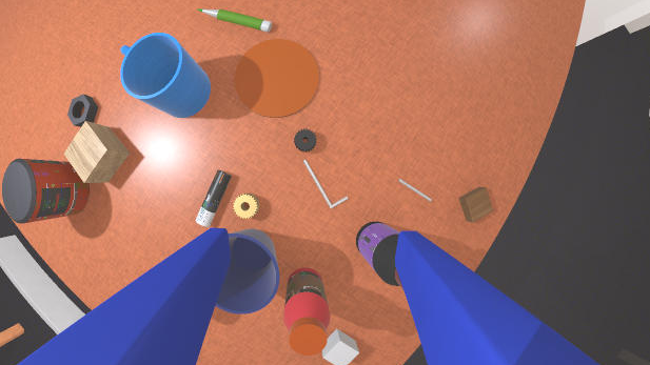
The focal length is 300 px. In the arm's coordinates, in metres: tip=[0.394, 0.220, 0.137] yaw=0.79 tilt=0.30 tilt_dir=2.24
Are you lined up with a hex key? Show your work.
Hex key: pixel (321, 189)
Spot straight below the gripper: (304, 202)
Gap right in the image ~ 0.019 m
Gap up in the image ~ 0.015 m
Image right, in the arm's axes = (cos(yaw), sin(yaw)) = (cos(0.79), sin(0.79)) = (0.704, 0.710)
Image up, in the arm's axes = (-sin(yaw), cos(yaw)) = (-0.710, 0.704)
Move = gap right * image right + gap up * image up = 0.019 * (0.704, 0.710) + 0.015 * (-0.710, 0.704) = (0.003, 0.024) m
Target = tip + move = (0.394, 0.220) + (0.003, 0.024) = (0.397, 0.244) m
Length of the move = sqrt(0.003**2 + 0.024**2) = 0.024 m
Lined up (within 0.02 m)? 0.024 >= 0.02, so no
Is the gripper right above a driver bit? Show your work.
Driver bit: pixel (415, 189)
Spot straight below the gripper: (304, 202)
Gap right in the image ~ 0.132 m
Gap up in the image ~ 0.016 m
Image right, in the arm's axes = (cos(yaw), sin(yaw)) = (cos(0.79), sin(0.79)) = (0.704, 0.710)
Image up, in the arm's axes = (-sin(yaw), cos(yaw)) = (-0.710, 0.704)
Move = gap right * image right + gap up * image up = 0.132 * (0.704, 0.710) + 0.016 * (-0.710, 0.704) = (0.082, 0.105) m
Target = tip + move = (0.394, 0.220) + (0.082, 0.105) = (0.476, 0.325) m
Length of the move = sqrt(0.082**2 + 0.105**2) = 0.133 m
Lined up (within 0.02 m)? 0.133 >= 0.02, so no
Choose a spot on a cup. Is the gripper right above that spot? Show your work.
Cup: pixel (250, 274)
Spot straight below the gripper: (304, 202)
Gap right in the image ~ -0.062 m
Gap up in the image ~ -0.082 m
Image right, in the arm's axes = (cos(yaw), sin(yaw)) = (cos(0.79), sin(0.79)) = (0.704, 0.710)
Image up, in the arm's axes = (-sin(yaw), cos(yaw)) = (-0.710, 0.704)
Move = gap right * image right + gap up * image up = -0.062 * (0.704, 0.710) + (-0.082) * (-0.710, 0.704) = (0.015, -0.102) m
Target = tip + move = (0.394, 0.220) + (0.015, -0.102) = (0.409, 0.118) m
Length of the move = sqrt(0.015**2 + (-0.102)**2) = 0.103 m
Lined up (within 0.02 m)? 0.103 >= 0.02, so no
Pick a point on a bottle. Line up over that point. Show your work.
Bottle: pixel (379, 249)
Spot straight below the gripper: (304, 202)
Gap right in the image ~ 0.063 m
Gap up in the image ~ -0.033 m
Image right, in the arm's axes = (cos(yaw), sin(yaw)) = (cos(0.79), sin(0.79)) = (0.704, 0.710)
Image up, in the arm's axes = (-sin(yaw), cos(yaw)) = (-0.710, 0.704)
Move = gap right * image right + gap up * image up = 0.063 * (0.704, 0.710) + (-0.033) * (-0.710, 0.704) = (0.068, 0.021) m
Target = tip + move = (0.394, 0.220) + (0.068, 0.021) = (0.462, 0.241) m
Length of the move = sqrt(0.068**2 + 0.021**2) = 0.071 m
Already lined up (within 0.02 m)? 0.071 >= 0.02, so no
